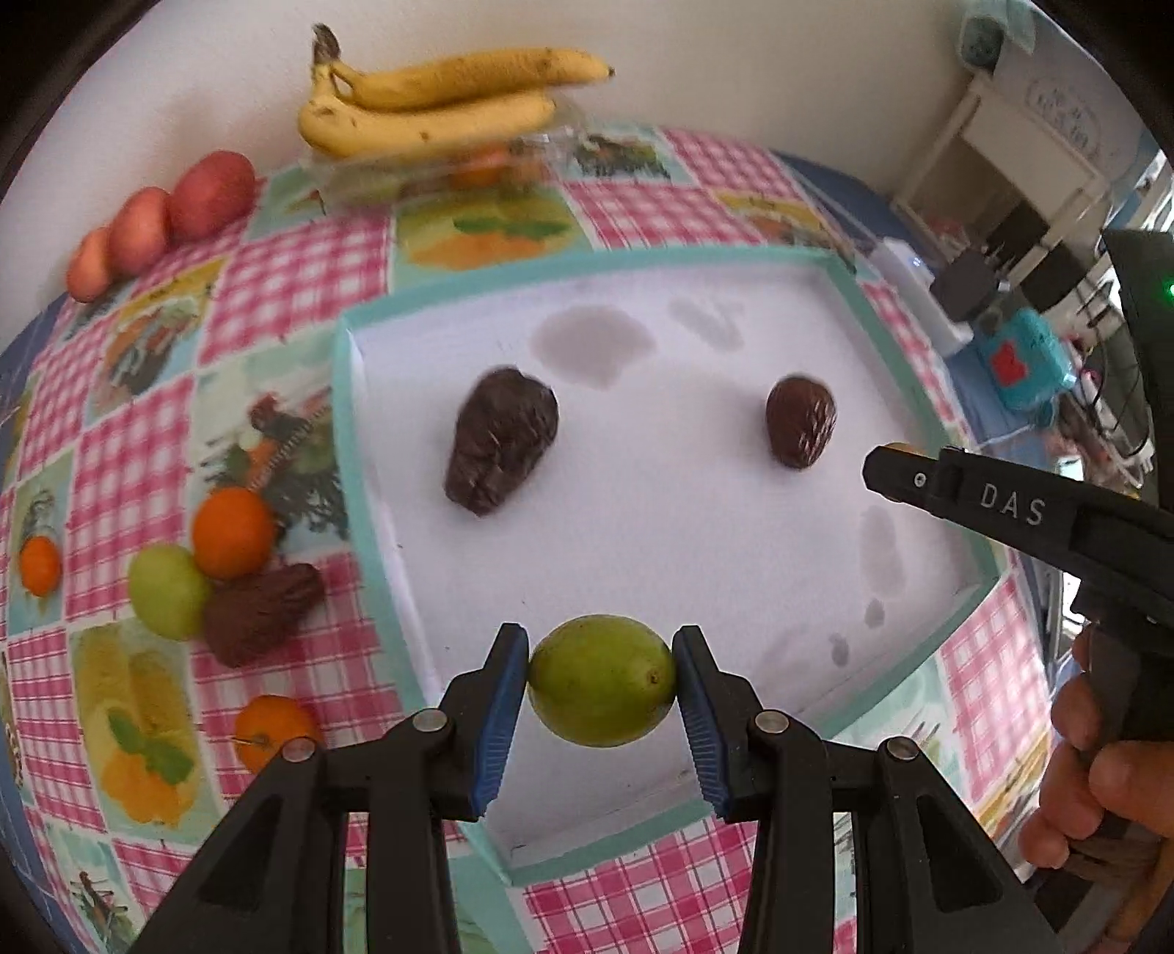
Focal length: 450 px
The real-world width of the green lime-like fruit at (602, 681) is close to 3 centimetres.
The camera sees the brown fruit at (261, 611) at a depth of 12 centimetres.
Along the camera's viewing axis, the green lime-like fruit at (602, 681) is 9 centimetres out.
